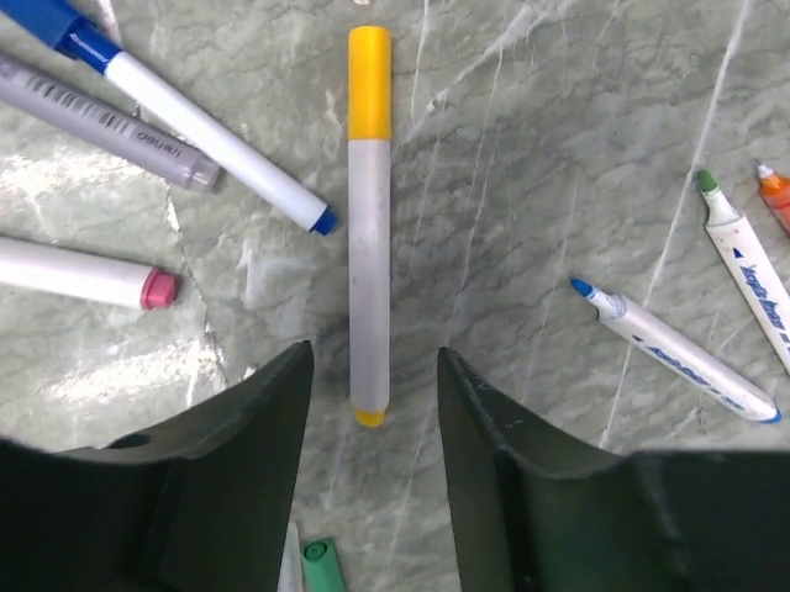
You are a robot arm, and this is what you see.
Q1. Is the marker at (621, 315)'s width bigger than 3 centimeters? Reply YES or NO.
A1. NO.

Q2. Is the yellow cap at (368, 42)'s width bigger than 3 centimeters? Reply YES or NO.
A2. NO.

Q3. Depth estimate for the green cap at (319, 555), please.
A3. 17.6 centimeters.

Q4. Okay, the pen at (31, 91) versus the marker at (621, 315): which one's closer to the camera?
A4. The pen.

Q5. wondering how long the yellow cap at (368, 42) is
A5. 3.0 centimeters.

